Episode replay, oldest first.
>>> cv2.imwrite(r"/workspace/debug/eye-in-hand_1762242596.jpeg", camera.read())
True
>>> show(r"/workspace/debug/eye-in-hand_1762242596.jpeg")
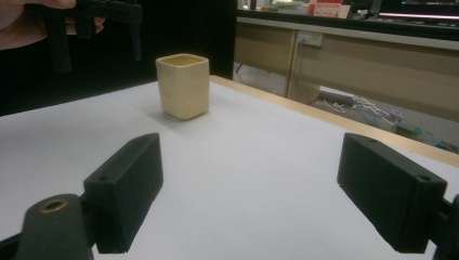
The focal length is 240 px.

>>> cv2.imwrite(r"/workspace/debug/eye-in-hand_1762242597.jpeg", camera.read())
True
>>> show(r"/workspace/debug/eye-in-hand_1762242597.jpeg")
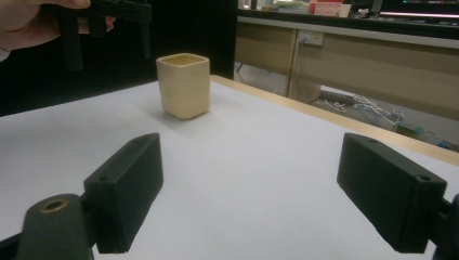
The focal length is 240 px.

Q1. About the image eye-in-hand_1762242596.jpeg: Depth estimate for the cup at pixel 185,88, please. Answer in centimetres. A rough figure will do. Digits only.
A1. 42

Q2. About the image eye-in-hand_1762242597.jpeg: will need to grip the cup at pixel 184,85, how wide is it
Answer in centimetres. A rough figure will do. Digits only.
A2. 9

